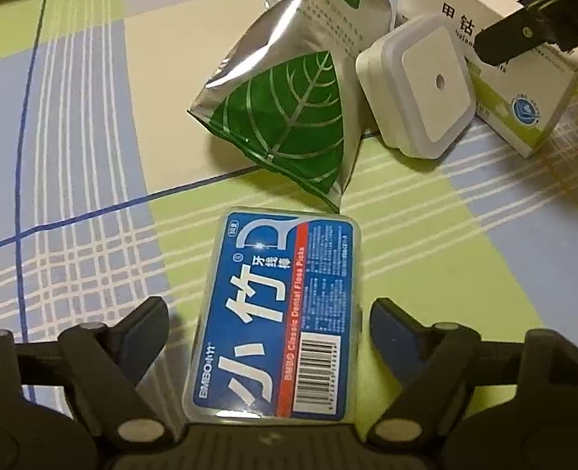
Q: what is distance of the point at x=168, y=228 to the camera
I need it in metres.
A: Roughly 0.195 m
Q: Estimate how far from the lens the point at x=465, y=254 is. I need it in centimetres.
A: Roughly 19.3 cm
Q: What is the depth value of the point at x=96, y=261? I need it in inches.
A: Roughly 7.3 in
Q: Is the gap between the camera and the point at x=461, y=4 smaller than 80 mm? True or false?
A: False
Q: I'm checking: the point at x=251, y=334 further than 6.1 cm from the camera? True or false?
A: True
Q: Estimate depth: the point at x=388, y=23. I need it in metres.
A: Roughly 0.234 m
